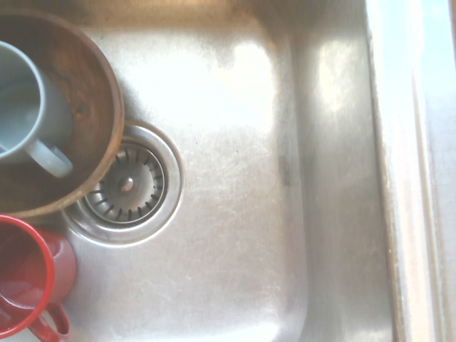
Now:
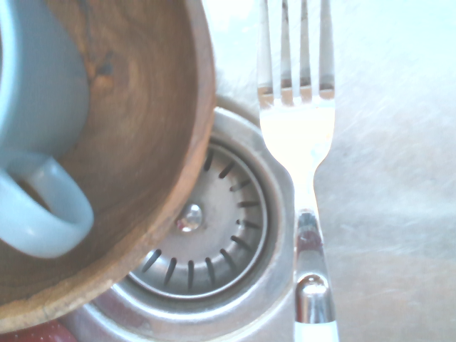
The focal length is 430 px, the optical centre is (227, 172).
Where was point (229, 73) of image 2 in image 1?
[142, 104]
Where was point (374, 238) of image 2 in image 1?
[218, 181]
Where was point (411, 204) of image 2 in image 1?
[235, 163]
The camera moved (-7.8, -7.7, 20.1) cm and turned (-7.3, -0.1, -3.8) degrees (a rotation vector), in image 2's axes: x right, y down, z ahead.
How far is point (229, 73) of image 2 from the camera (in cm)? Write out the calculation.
Same point in image 1: (142, 104)
Lens distortion: small
Corrected for the turn = (142, 104) rotated by (7.3, 0.1, 3.8) degrees = (147, 41)
Shift in x = 147 − 229 = -82 px
Pixels from centre = 147 − 227 = -80 px
Depth = (focal length × move right − pixels from centre × move ahead) ÷ shift = (430 × (-7.8) − (-80) × 20.1) ÷ (-82) = (-3354 − (-1608)) ÷ (-82) = -1746 ÷ (-82) = 21.3 cm
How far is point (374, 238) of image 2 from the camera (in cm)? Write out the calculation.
Same point in image 1: (218, 181)
Lens distortion: small
Corrected for the turn = (218, 181) rotated by (7.3, 0.1, 3.8) degrees = (220, 125)
Shift in x = 220 − 374 = -154 px
Pixels from centre = 220 − 227 = -7 px
Depth = (focal length × move right − pixels from centre × move ahead) ÷ shift = (430 × (-7.8) − (-7) × 20.1) ÷ (-154) = (-3354 − (-140.7)) ÷ (-154) = -3213.3 ÷ (-154) = 20.9 cm
